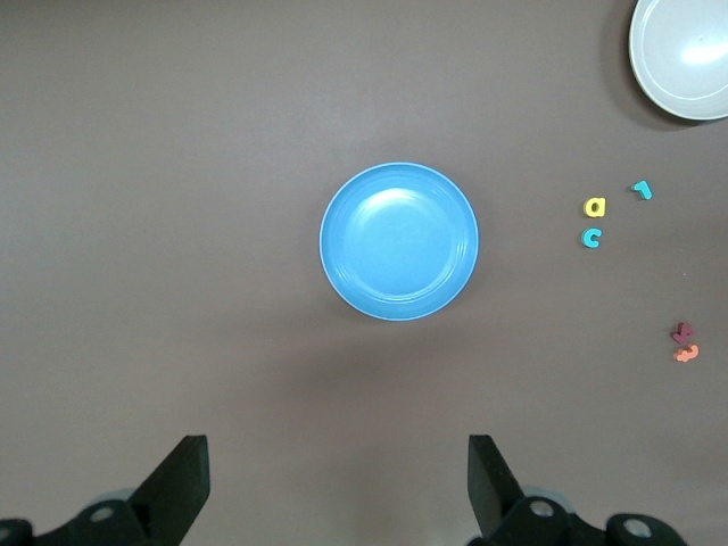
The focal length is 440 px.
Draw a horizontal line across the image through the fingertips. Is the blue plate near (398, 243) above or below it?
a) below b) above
b
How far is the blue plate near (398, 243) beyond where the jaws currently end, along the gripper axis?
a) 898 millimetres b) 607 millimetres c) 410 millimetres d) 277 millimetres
c
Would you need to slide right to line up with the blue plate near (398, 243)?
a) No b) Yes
b
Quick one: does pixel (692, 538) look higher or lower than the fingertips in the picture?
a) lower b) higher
a
